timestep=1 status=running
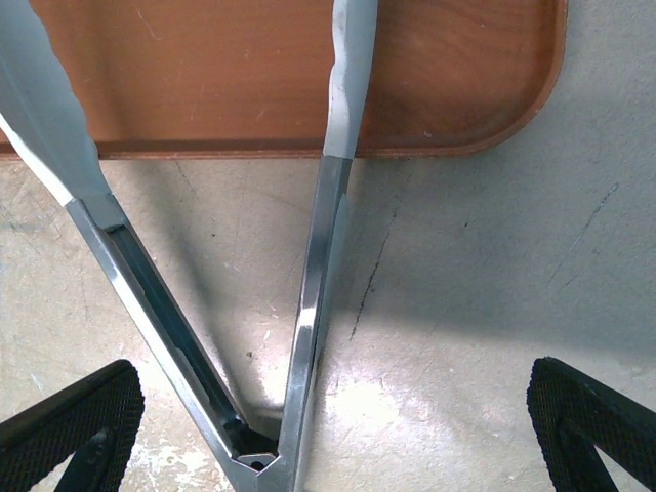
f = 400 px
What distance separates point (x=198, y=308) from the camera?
Around 16.4 cm.
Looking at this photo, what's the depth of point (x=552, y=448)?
Approximately 8.6 cm.
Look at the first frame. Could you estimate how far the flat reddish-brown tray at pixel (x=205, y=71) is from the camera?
That's 15.5 cm.
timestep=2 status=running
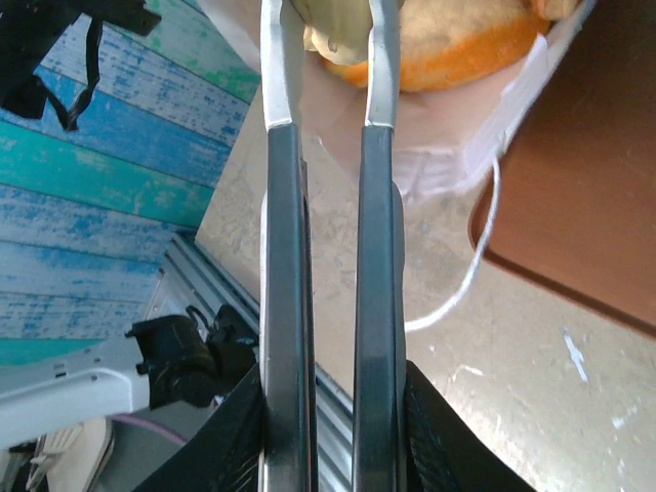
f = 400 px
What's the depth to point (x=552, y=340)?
29.2 cm, roughly.
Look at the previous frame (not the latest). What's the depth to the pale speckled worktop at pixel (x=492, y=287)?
Roughly 14.4 cm.
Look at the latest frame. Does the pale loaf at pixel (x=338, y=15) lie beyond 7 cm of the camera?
yes
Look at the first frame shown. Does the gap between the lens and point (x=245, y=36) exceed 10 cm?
yes
